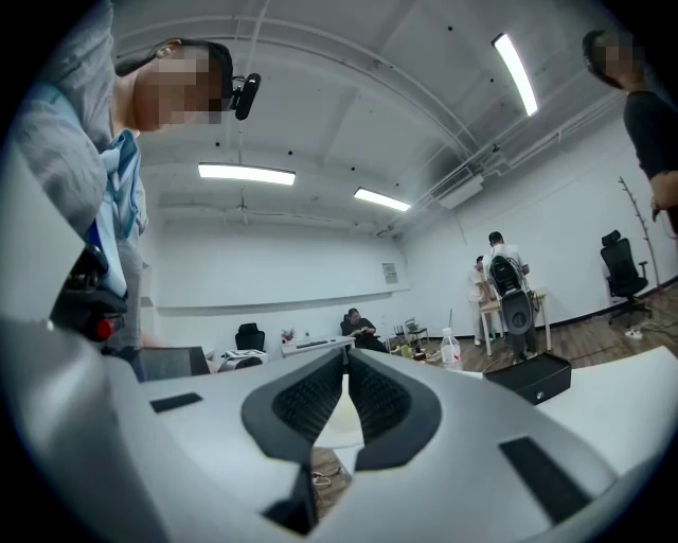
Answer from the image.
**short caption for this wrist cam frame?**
Fisheye gripper view of a white-walled room

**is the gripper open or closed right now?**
It looks partly open, with the tips close together and a gap between the jaws.

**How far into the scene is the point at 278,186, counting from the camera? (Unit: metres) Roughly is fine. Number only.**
2.4

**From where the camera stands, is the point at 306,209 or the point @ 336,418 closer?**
point @ 336,418

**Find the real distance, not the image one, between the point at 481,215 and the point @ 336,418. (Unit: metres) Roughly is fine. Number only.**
3.9

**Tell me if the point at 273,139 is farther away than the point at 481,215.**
no

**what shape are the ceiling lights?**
They're long, narrow rectangular strips.

